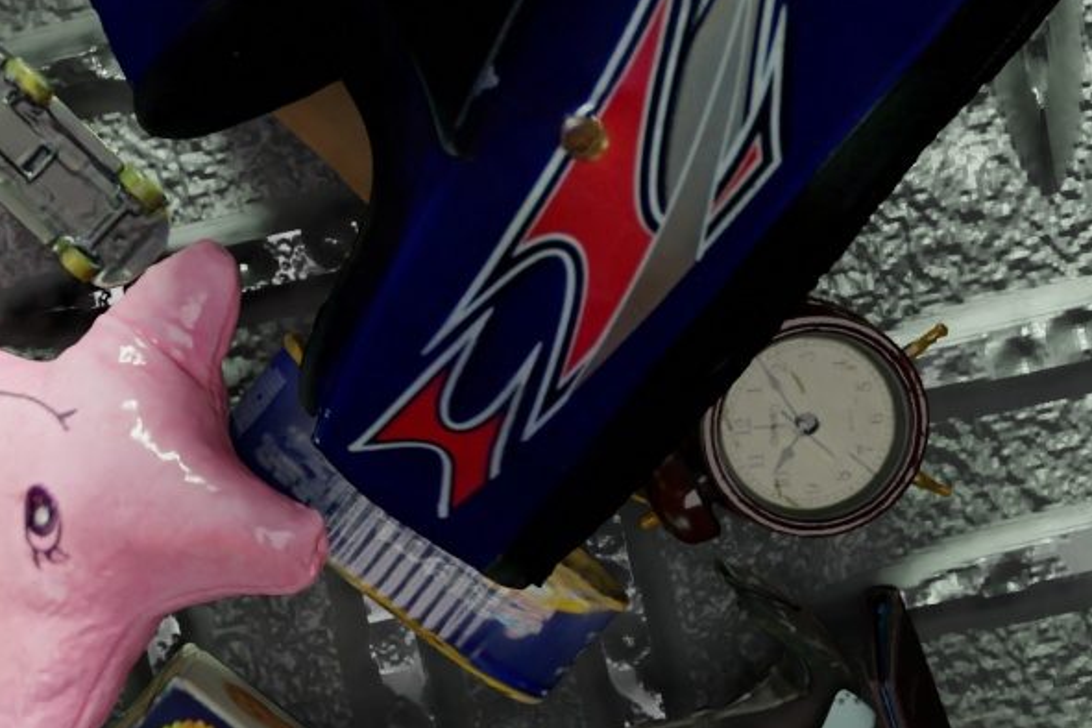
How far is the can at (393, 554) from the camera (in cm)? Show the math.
Edges: (239, 398), (584, 647)
Physical span ≈ 14.5 cm
Span in pixels = √((584 − 239)² + (647 − 398)²) = 425 px
Focal length ≈ 1700 px
Depth = focal length × physical span / span in pixels = 1700 × 14.5 / 425 = 58.0 cm
